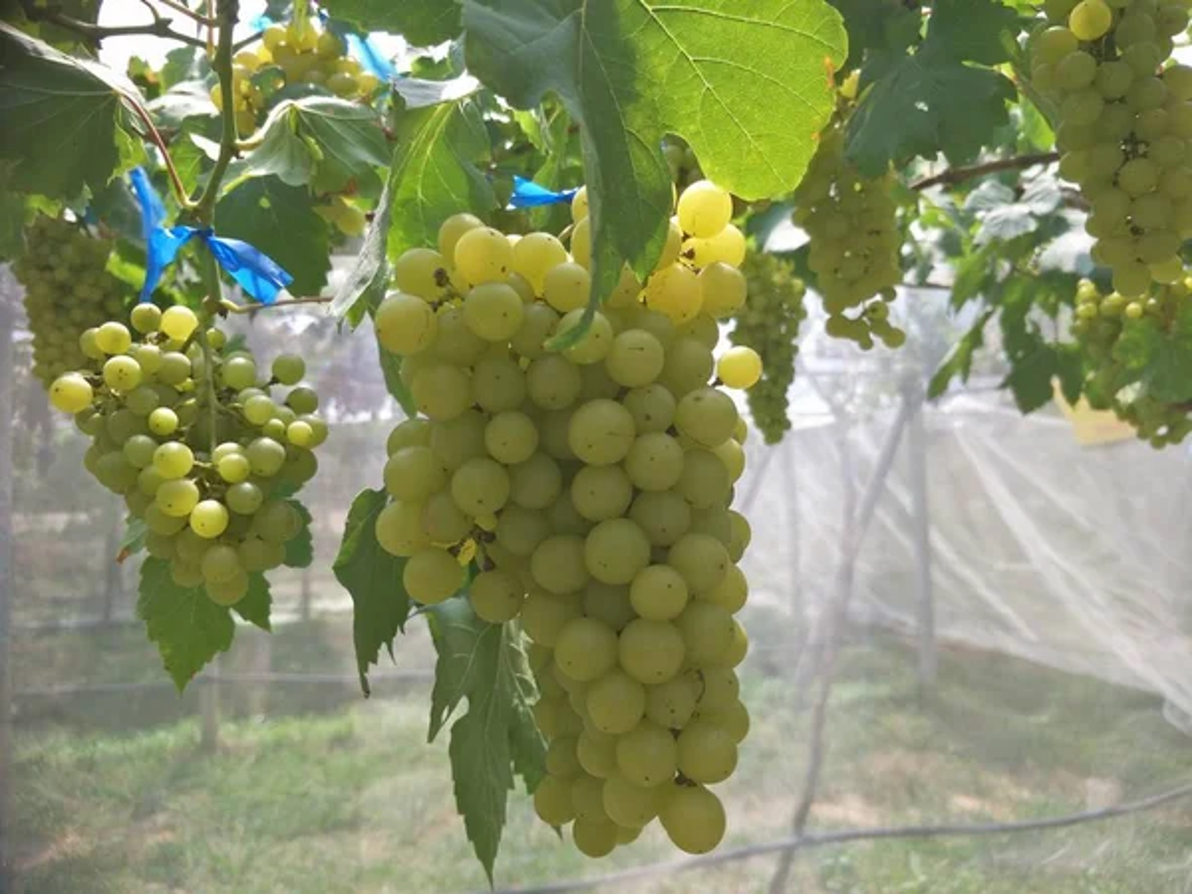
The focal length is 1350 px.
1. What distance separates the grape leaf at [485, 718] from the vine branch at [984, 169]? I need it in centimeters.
roughly 51.6 cm
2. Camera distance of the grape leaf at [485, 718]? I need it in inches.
roughly 21.5 in
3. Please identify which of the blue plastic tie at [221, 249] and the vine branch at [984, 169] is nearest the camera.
the blue plastic tie
